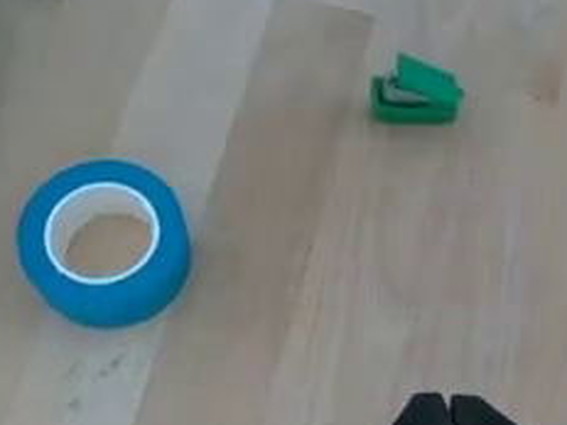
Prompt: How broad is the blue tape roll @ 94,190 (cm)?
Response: 6.0 cm.

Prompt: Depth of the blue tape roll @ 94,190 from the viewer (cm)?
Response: 30.7 cm.

